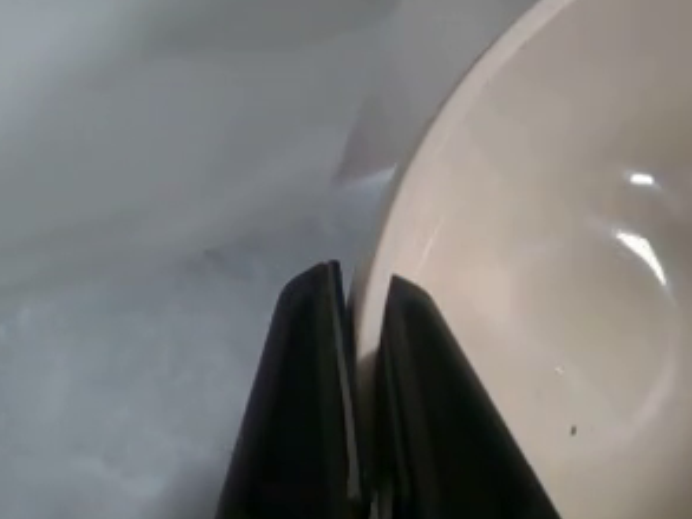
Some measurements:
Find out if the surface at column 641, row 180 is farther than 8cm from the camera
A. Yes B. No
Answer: A.
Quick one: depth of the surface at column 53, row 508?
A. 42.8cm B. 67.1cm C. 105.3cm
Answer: B.
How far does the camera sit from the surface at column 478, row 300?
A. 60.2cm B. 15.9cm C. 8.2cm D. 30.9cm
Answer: B.
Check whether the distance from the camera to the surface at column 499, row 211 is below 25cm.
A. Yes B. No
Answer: A.
